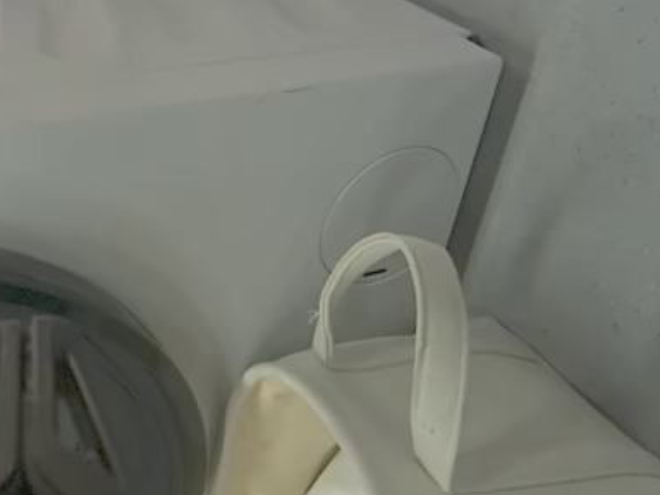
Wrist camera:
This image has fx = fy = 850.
Is the point at (535, 284) at a shallower depth than the point at (492, 459)? Write 1 for yes and 0 for no.
0
The point at (62, 14) farther than the point at (81, 158) by, in cm?
11.0 centimeters
Find the distance between the point at (588, 401) and the point at (420, 229). Answer in cm.
15.9 centimeters
From the point at (188, 129), how far is the point at (492, 459), in cm?
25.5 centimeters
Checking: how far is the point at (188, 129) from my camera right now, in cm?
52.2 centimeters
Estimate depth: the point at (588, 401). Answer in cm.
66.7 centimeters
How far off is the point at (420, 229) from whoever took this picture, in cm?
68.8 centimeters
